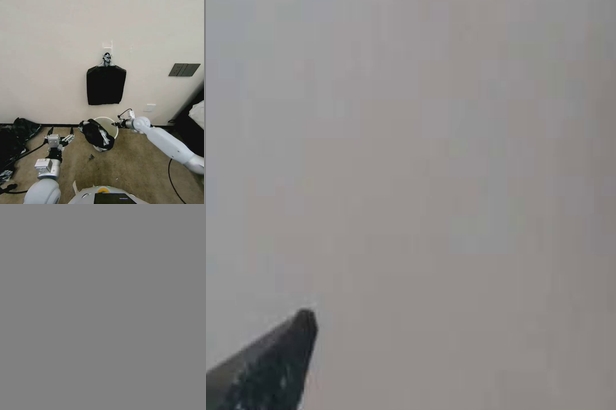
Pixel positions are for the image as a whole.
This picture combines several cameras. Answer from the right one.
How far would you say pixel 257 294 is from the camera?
62.2 centimetres

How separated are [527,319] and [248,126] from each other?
0.289 metres

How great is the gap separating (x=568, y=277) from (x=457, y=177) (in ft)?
0.409

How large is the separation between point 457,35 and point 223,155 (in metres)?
0.238

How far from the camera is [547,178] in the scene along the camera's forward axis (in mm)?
510

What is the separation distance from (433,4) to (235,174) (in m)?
0.227

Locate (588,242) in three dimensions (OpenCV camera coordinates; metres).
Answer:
(0.162, 0.025, 0.518)

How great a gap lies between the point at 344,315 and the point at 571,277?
228 millimetres

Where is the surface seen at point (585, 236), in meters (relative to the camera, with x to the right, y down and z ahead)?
(0.159, 0.021, 0.517)

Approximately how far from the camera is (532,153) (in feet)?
1.665

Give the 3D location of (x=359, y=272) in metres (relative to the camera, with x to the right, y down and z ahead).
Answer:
(-0.046, 0.050, 0.585)

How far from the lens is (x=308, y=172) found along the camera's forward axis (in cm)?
56.7

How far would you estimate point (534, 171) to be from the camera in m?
0.512

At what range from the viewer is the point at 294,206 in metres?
0.581

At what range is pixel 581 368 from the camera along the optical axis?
556 mm

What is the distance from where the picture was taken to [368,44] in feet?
1.696

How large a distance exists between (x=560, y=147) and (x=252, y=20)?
0.274 m

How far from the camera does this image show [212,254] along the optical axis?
619 millimetres
